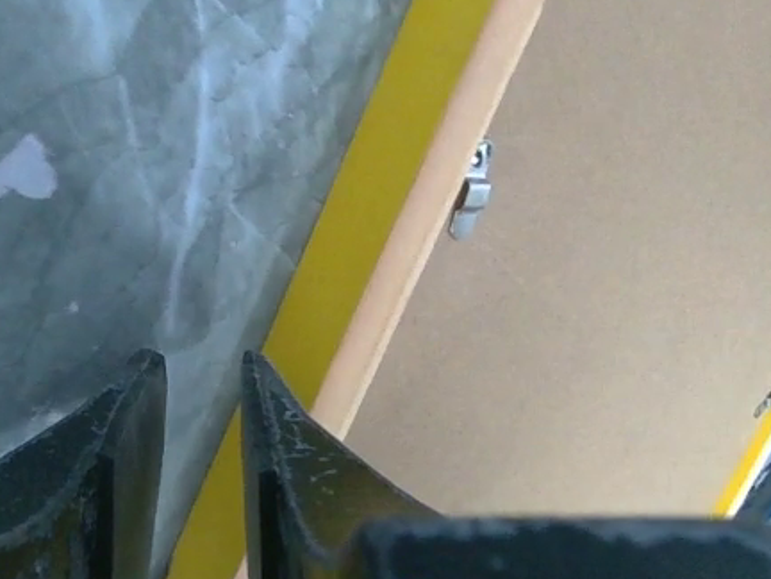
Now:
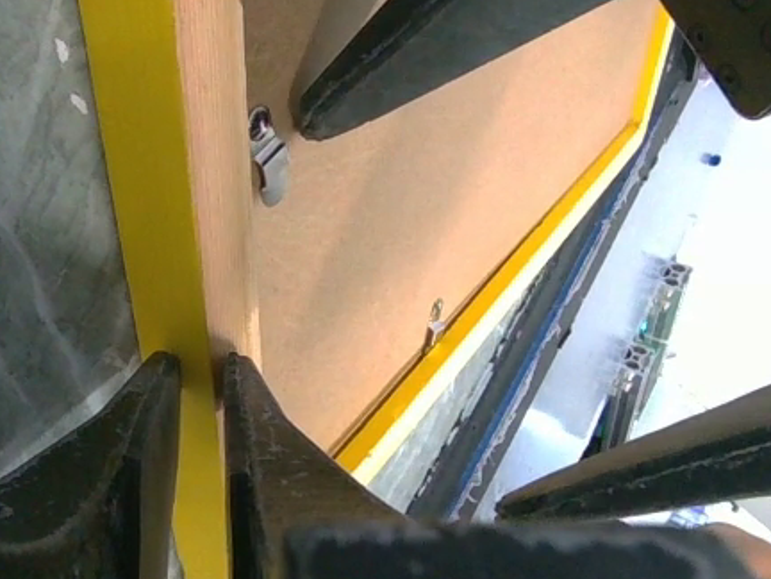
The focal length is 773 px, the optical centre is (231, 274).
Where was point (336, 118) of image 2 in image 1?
moved
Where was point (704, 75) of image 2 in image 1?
out of view
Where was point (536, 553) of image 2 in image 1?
on the gripper
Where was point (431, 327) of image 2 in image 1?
hidden
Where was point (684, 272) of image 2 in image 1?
out of view
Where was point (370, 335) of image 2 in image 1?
hidden
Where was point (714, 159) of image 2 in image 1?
out of view
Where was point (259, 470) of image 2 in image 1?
on the gripper
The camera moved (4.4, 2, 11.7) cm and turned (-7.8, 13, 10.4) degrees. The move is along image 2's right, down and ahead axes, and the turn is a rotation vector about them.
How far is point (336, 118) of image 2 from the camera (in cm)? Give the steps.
Match in image 1: it moved, so can't triangulate
Depth ≈ 14.9 cm
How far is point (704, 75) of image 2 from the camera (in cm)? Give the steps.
Match in image 1: out of view, so can't triangulate
Depth ≈ 59.9 cm
